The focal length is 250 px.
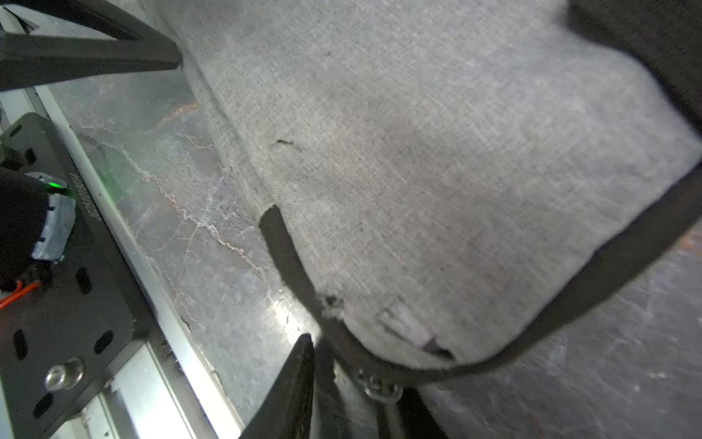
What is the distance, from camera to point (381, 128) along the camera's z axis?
0.289 feet

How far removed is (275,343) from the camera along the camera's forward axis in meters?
0.109

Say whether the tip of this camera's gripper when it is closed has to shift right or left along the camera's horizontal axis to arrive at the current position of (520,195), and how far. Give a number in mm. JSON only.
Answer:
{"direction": "right", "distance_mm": 51}

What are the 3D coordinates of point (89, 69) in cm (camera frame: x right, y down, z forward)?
(-11.4, -6.1, 10.9)

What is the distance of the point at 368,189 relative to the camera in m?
0.083

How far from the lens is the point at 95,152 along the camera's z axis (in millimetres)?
172

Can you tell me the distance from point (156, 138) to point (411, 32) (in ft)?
0.551

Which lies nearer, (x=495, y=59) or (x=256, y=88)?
(x=495, y=59)

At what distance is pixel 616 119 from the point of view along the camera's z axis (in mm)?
71

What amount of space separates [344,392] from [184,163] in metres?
0.149

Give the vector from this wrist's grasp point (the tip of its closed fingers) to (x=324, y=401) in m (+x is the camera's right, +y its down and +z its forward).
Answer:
(-0.009, 0.018, 0.003)

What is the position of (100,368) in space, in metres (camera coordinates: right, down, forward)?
(-0.112, 0.065, 0.112)

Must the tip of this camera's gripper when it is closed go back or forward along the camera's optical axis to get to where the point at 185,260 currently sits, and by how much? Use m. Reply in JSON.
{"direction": "forward", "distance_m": 0.036}

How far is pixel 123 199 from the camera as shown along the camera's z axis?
0.154 m

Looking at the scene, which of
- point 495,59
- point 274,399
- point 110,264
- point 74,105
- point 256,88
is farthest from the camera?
point 74,105

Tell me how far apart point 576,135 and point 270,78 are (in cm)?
11.3

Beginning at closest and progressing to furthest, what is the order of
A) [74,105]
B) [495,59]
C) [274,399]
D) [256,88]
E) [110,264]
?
[274,399]
[495,59]
[256,88]
[110,264]
[74,105]

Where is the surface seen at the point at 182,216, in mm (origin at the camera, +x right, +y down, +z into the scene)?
(-93, 0, 141)

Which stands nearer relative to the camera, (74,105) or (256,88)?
(256,88)

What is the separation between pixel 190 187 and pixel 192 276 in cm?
5.0

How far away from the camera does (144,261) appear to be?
136 millimetres

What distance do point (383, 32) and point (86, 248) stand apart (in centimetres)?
18.5

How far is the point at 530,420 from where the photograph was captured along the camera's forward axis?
0.084m

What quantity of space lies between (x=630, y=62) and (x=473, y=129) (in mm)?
49

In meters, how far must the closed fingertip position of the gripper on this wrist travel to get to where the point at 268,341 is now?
0.038

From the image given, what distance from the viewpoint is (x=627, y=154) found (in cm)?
6.8
